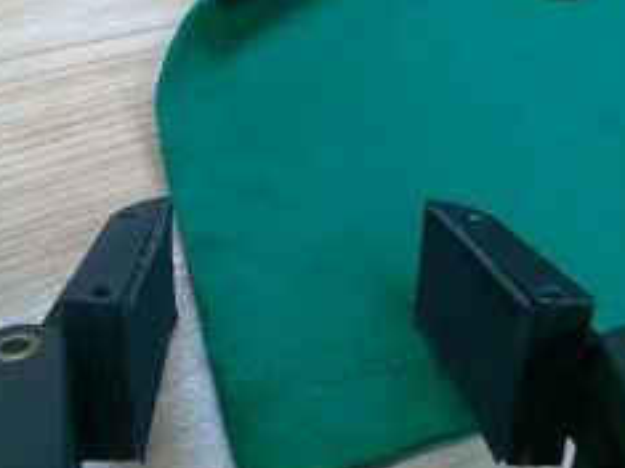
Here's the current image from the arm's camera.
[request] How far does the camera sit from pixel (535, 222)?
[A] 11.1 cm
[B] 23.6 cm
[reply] A
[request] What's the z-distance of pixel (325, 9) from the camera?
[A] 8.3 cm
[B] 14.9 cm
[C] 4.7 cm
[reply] B
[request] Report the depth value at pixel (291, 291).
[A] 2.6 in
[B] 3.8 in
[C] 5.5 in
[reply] B
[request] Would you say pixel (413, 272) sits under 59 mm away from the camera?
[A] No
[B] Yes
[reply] A
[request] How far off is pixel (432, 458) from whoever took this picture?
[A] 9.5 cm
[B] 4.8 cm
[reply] A
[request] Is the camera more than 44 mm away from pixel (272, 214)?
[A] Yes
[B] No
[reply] A
